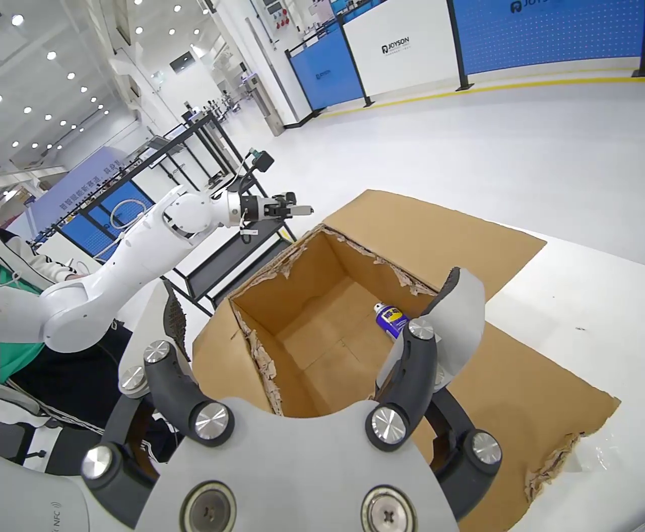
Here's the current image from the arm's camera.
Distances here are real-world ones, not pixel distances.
Input: Work out how far pixel (226, 424) is from pixel (377, 78).
Output: 415.4 cm.
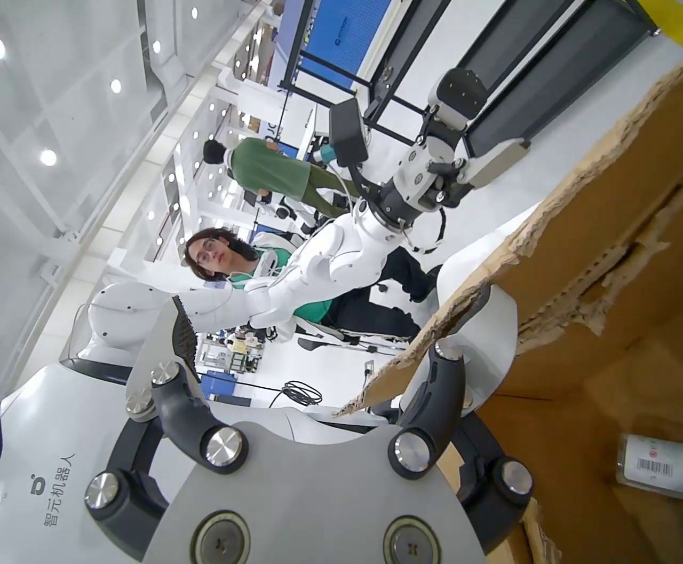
Input: Work out how far pixel (486, 217) is from pixel (114, 225).
Output: 477.3 cm.
